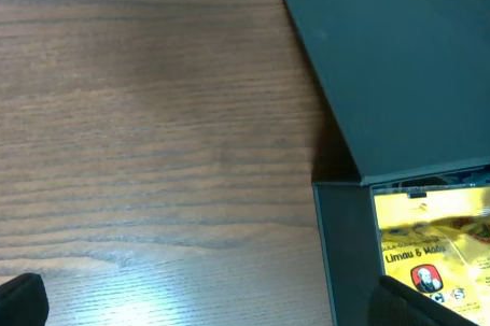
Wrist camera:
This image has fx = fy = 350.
The lid near (424, 43) is positioned to the gripper's right.
The approach depth from the fingertips to the yellow packet near (446, 256) is about 10.2 centimeters.
With respect to the gripper tips, the lateral displacement of the yellow packet near (446, 256) is 15.4 centimeters right.
